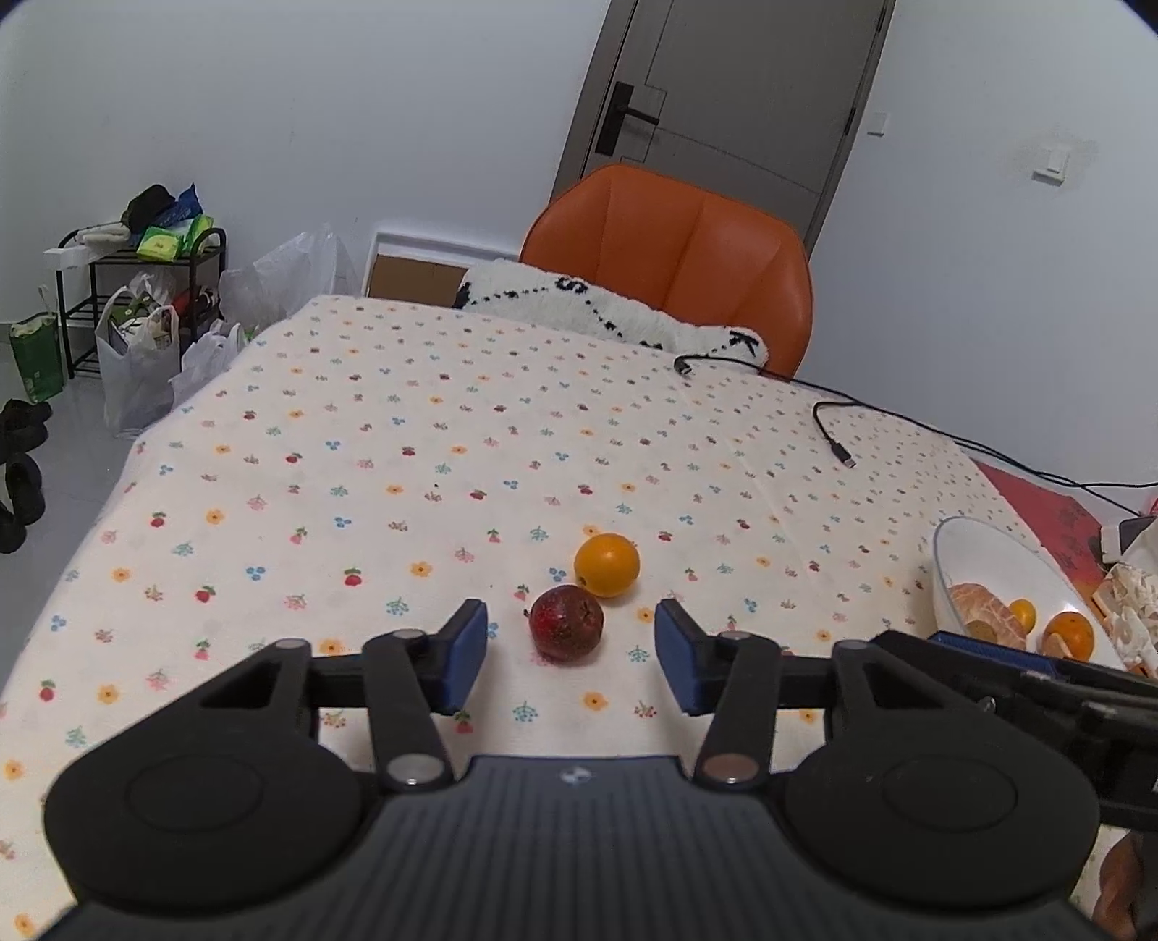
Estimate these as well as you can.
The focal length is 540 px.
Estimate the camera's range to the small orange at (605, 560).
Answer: 8.0 inches
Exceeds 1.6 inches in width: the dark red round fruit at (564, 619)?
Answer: no
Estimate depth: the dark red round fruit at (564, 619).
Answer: 6.8 inches
